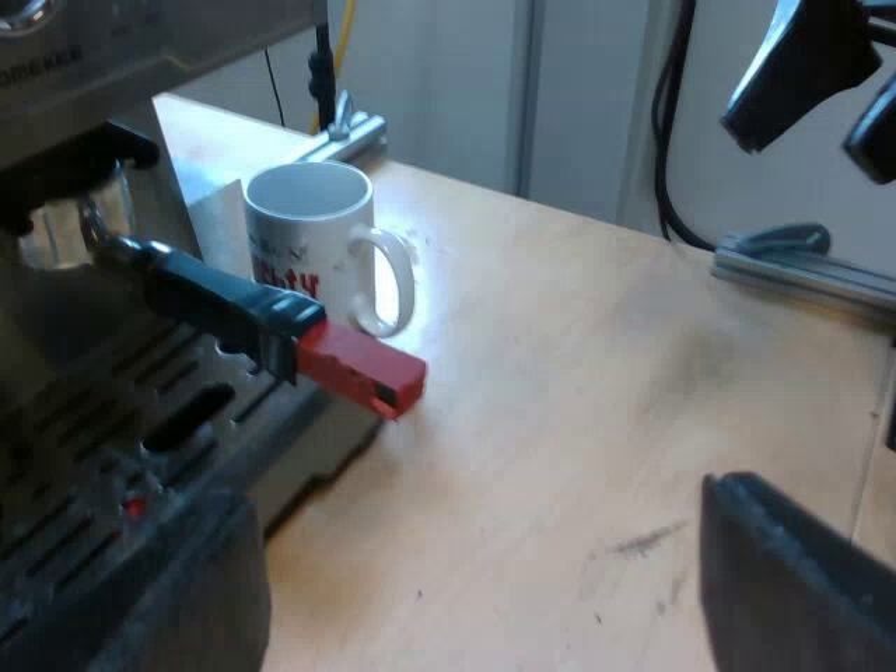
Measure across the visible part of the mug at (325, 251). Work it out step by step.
True size ≈ 9.9 cm
Edge pixels: (252, 260), (402, 242)
Size in the image = √((402 − 252)² + (260 − 242)²) = 151 px
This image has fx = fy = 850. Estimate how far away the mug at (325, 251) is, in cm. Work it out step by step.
Depth = focal length × true size ÷ size in the image = 850 × 9.9 ÷ 151 = 55.7 cm
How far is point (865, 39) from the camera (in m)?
0.36
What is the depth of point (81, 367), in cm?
44.8
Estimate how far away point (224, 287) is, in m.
0.33
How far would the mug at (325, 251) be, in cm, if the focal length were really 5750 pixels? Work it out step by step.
Depth = focal length × true size ÷ size in the image = 5750 × 9.9 ÷ 151 = 377.0 cm
